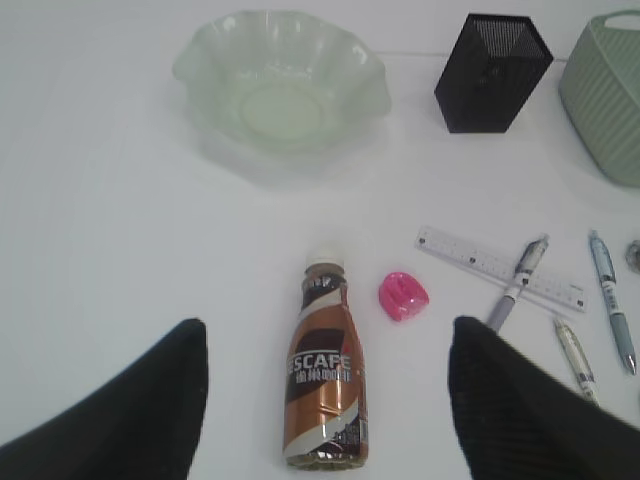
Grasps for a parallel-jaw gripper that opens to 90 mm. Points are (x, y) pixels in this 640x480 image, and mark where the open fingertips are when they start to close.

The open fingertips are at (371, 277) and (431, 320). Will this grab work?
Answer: Yes

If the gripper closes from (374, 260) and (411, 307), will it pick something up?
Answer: No

